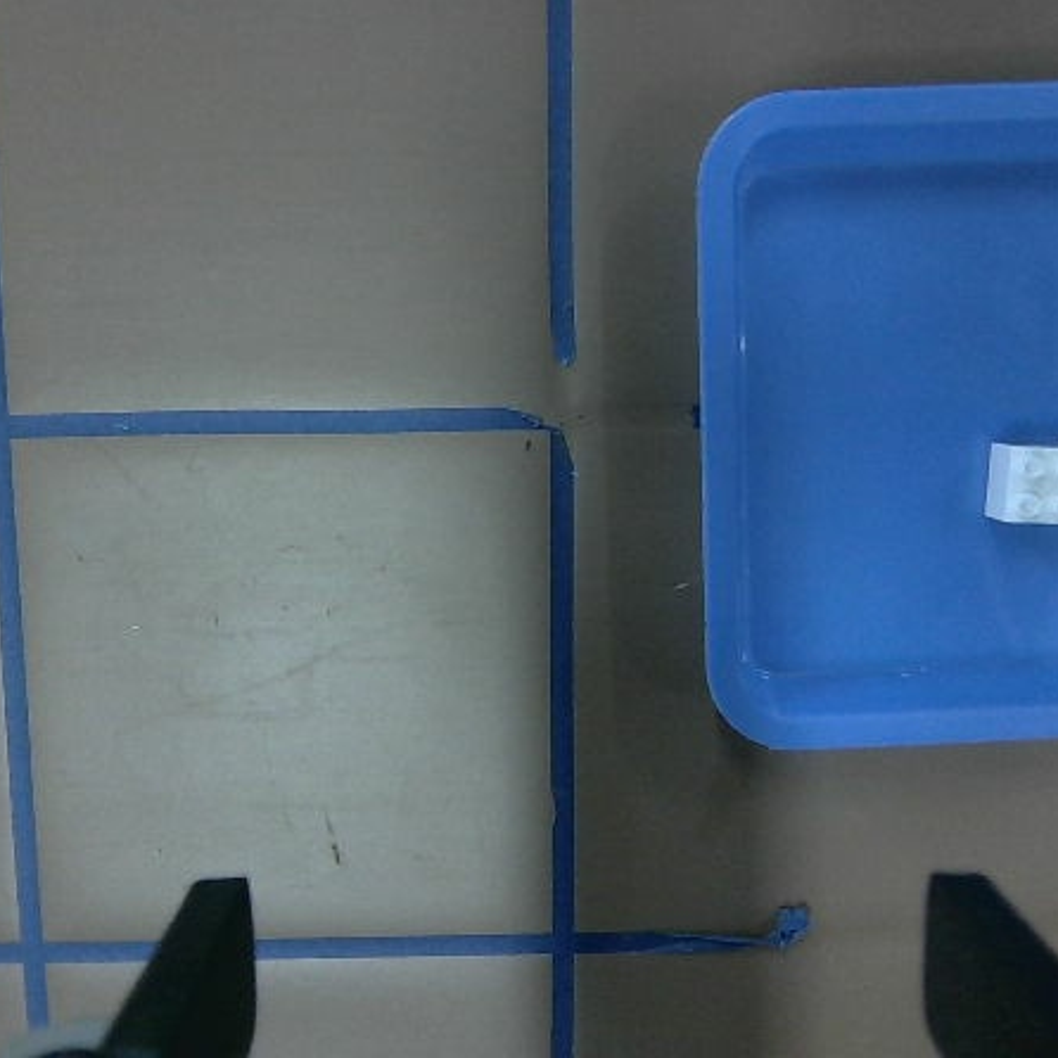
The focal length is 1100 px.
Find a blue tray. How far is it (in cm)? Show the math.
Pixel: (947, 269)
Edge pixels: (978, 86), (991, 738)
Span in the image = sqrt((991 - 978)^2 + (738 - 86)^2) = 652 px
True span ≈ 26.3 cm
Depth = focal length * true span / span in the image = 1100 * 26.3 / 652 = 44.4 cm
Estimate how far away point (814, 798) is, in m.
0.494
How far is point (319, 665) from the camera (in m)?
0.483
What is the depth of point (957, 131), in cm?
43.5
